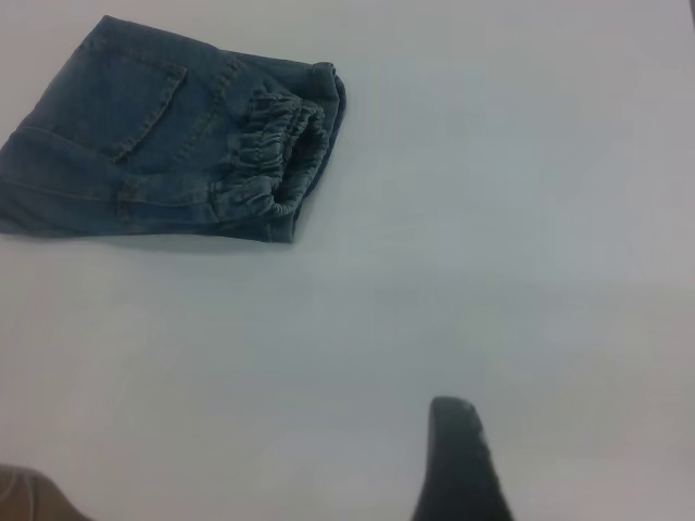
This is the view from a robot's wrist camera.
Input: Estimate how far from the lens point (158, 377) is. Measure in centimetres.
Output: 46 centimetres.
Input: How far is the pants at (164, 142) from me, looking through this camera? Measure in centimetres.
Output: 55 centimetres.
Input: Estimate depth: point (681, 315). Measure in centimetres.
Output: 43 centimetres.
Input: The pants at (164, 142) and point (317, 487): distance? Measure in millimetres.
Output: 310 millimetres.
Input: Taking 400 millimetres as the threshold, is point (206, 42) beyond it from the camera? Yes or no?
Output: Yes.
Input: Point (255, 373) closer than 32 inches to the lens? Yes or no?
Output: Yes.
